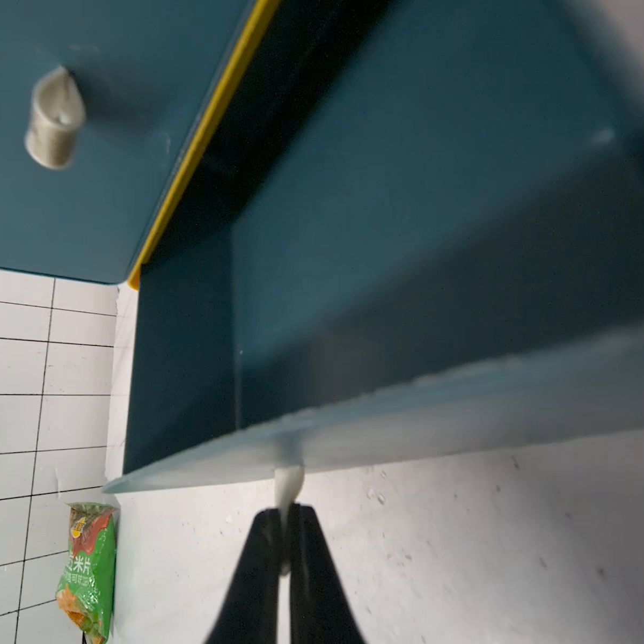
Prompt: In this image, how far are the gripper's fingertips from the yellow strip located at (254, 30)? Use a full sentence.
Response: The yellow strip located at (254, 30) lies roughly 12.0 centimetres from the fingertips.

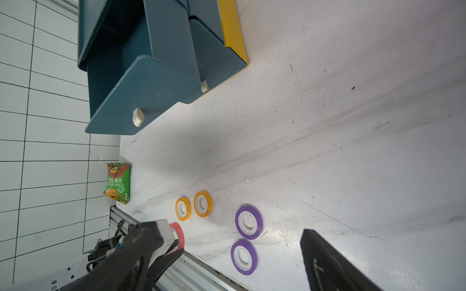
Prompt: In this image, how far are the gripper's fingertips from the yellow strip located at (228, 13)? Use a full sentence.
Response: The yellow strip located at (228, 13) lies roughly 35.1 centimetres from the fingertips.

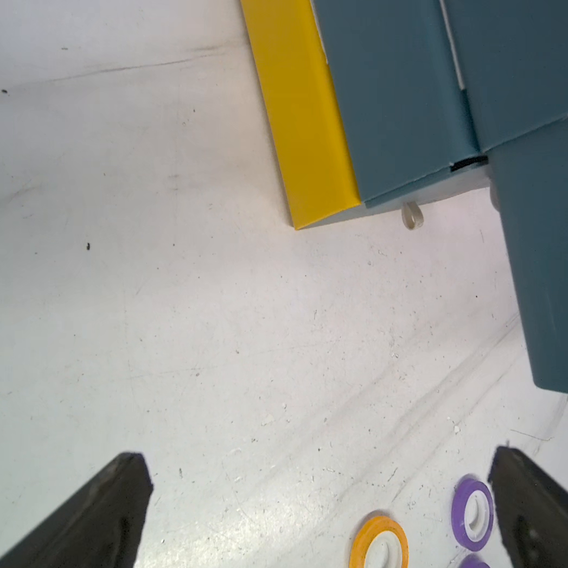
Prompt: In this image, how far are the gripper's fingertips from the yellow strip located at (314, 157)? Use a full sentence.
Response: The yellow strip located at (314, 157) lies roughly 17.7 centimetres from the fingertips.

